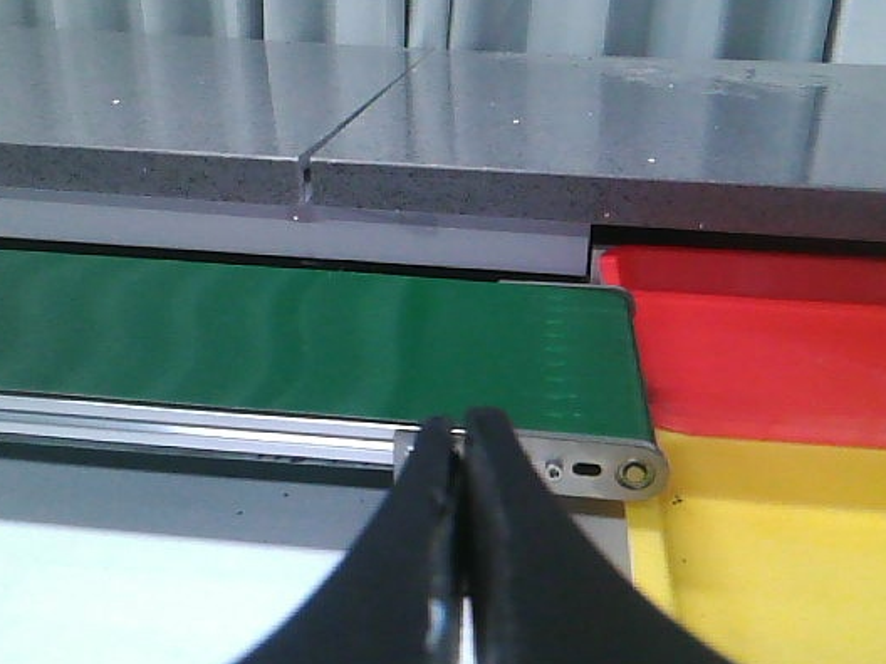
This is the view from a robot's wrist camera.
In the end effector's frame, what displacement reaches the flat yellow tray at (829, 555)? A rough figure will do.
0.16m right, 0.19m down, 0.21m forward
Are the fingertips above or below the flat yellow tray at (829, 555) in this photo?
above
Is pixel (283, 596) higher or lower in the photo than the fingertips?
lower
